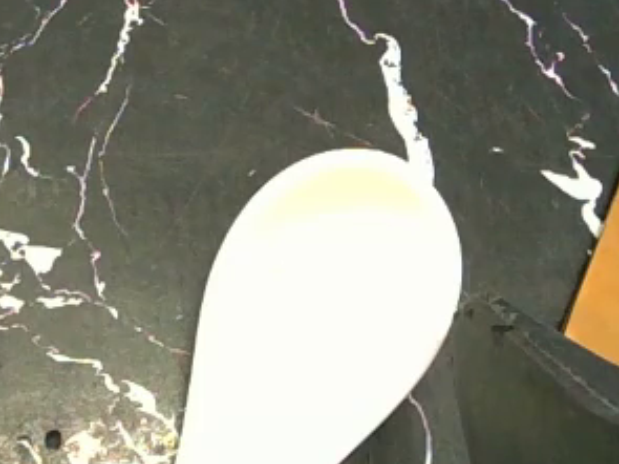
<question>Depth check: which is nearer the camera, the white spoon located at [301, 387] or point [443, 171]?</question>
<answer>the white spoon located at [301, 387]</answer>
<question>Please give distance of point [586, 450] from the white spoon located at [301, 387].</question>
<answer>74 mm</answer>
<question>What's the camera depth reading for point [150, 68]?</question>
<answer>192 mm</answer>
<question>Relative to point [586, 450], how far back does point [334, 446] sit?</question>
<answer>66 mm</answer>
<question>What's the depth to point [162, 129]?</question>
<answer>188 mm</answer>
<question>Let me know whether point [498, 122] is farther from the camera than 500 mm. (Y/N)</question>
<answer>N</answer>
